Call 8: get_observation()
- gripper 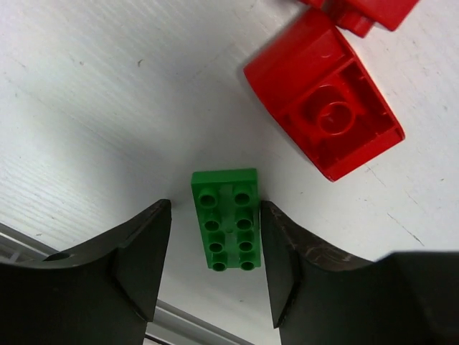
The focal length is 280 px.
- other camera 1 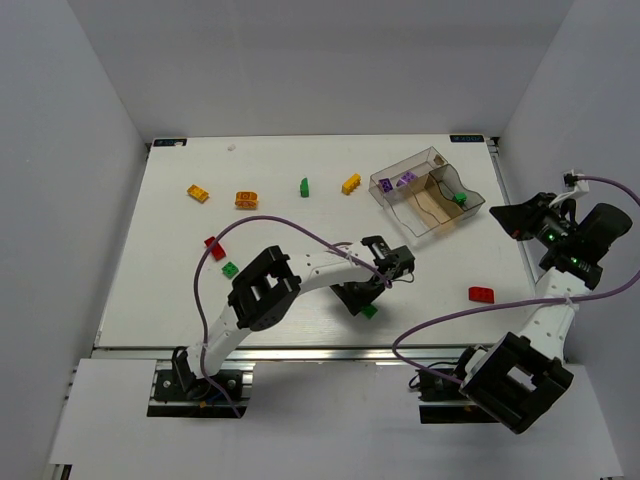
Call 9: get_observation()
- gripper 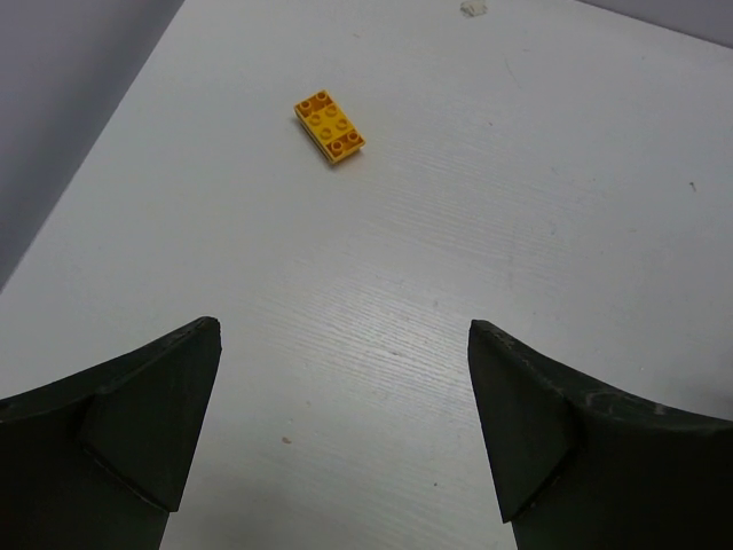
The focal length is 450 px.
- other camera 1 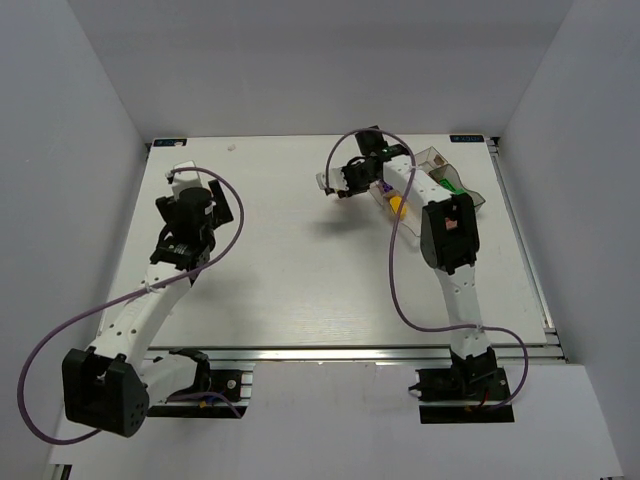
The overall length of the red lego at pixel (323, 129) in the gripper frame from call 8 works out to 5.8 centimetres.
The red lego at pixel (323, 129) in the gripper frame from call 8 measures 3.3 centimetres across.
